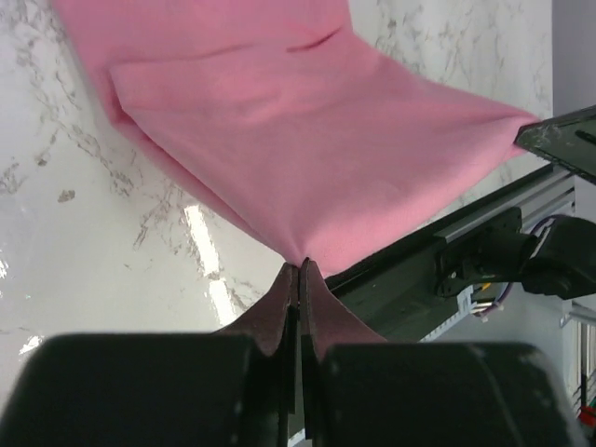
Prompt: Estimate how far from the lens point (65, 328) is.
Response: approximately 24.6 centimetres

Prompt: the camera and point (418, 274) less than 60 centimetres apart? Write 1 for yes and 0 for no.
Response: 1

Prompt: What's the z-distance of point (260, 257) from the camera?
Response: approximately 32.4 centimetres

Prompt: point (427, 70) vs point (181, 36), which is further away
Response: point (427, 70)

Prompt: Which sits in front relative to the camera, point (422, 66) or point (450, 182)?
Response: point (450, 182)

